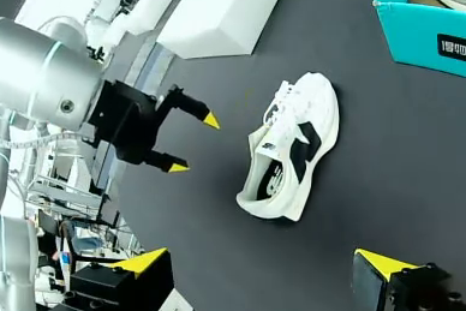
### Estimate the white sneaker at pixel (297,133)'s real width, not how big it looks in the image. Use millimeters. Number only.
120

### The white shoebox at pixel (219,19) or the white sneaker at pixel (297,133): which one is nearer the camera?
white sneaker

